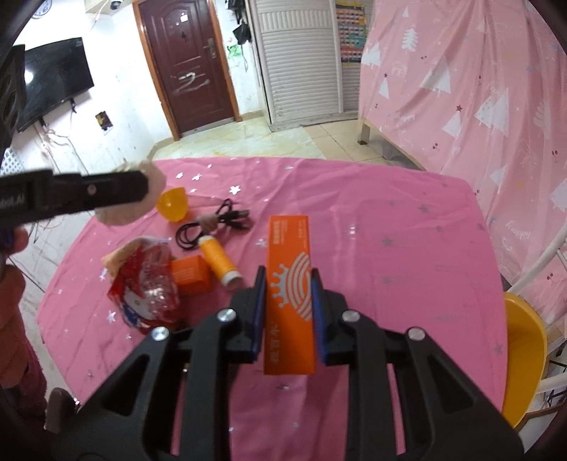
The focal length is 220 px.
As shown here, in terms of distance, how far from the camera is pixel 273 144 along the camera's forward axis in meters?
1.877

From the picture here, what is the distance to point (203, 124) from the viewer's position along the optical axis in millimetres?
2408

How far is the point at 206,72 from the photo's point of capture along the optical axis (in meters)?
1.955

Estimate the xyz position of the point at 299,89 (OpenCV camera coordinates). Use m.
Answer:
(0.109, -1.278, 1.805)

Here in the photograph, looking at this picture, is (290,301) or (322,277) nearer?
(290,301)

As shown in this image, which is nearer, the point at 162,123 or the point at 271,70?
the point at 271,70

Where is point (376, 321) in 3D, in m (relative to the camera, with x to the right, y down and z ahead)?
(0.063, 0.069, 0.135)

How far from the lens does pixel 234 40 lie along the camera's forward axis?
1.702m

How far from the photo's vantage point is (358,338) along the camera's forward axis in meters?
0.065

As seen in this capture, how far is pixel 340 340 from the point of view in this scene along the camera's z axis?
7.0 cm

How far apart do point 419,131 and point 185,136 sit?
2.578 meters

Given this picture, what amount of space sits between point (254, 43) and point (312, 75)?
637 millimetres

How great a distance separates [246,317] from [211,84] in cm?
275.3

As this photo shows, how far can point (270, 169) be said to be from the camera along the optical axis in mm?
273

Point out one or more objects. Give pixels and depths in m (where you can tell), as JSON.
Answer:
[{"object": "yellow cup", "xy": [174, 206], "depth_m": 0.218}, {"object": "round bottle", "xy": [218, 262], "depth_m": 0.169}, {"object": "shiny red wrapper", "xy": [147, 291], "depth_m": 0.124}, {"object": "black cable", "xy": [213, 225]}, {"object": "small orange box", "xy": [188, 277], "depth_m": 0.153}, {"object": "pink cloth", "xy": [390, 255], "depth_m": 0.170}]

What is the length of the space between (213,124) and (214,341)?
9.321 ft

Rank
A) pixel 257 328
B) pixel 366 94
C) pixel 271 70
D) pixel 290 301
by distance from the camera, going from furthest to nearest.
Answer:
pixel 271 70, pixel 366 94, pixel 290 301, pixel 257 328

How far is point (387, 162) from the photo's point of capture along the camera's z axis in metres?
1.503
